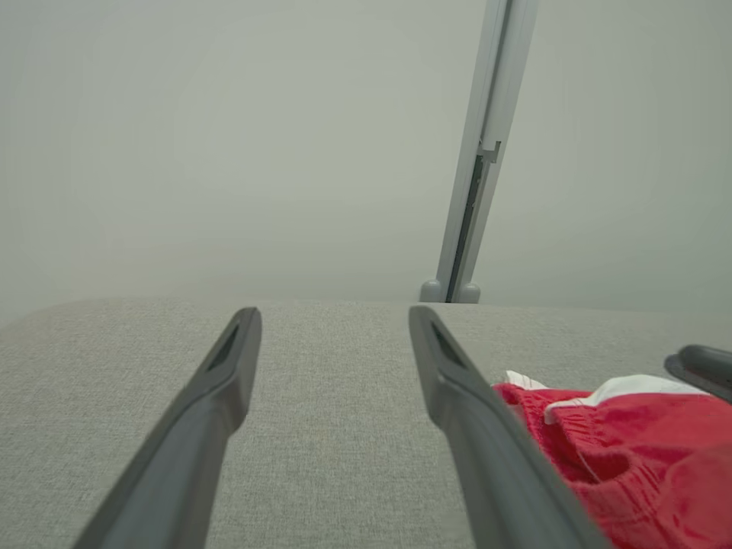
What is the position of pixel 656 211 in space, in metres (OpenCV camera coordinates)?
(0.537, -0.116, 0.705)

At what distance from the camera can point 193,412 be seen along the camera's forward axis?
0.217 ft

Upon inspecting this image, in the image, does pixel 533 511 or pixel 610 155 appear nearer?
pixel 533 511

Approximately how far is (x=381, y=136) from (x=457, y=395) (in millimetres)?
617

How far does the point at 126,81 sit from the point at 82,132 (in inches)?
4.69

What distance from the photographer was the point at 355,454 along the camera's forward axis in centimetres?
22.4

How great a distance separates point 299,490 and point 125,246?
2.216 ft

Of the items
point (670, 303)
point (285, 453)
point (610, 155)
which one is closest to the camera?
point (285, 453)

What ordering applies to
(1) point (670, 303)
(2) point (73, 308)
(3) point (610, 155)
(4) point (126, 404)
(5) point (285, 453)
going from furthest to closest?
(1) point (670, 303)
(3) point (610, 155)
(2) point (73, 308)
(4) point (126, 404)
(5) point (285, 453)

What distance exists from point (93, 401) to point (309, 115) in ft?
1.703

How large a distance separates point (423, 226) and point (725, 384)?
0.570 metres

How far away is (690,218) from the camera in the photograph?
2.334 ft

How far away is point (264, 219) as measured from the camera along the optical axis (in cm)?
68.6

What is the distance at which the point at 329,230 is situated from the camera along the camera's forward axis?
70.4 cm

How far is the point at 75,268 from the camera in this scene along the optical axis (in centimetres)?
70.4

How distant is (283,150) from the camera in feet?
2.088

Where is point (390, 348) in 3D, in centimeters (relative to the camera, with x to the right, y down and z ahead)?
(2.2, 6.7, 33.1)

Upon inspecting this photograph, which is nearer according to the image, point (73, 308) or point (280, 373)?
point (280, 373)

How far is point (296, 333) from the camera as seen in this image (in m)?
0.347

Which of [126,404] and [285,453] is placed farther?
[126,404]

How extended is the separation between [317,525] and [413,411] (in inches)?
4.01

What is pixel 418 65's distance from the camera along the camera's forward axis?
59.6cm

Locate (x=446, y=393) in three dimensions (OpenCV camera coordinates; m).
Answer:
(0.017, 0.025, 0.079)
